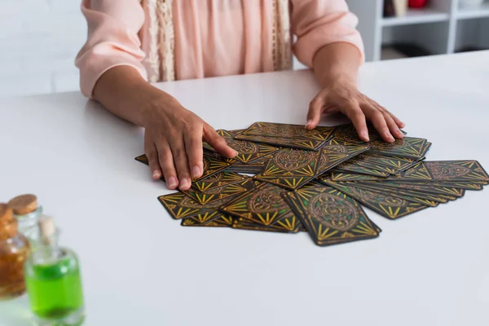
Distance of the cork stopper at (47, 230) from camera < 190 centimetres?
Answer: Yes.
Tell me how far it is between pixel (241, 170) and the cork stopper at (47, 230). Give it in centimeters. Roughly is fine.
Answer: 37 centimetres.
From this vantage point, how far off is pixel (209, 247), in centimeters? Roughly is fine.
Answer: 102 centimetres.
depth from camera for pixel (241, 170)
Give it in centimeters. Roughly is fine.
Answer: 119 centimetres.
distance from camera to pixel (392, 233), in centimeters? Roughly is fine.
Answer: 104 centimetres.
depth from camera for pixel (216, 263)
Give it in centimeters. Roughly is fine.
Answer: 99 centimetres.
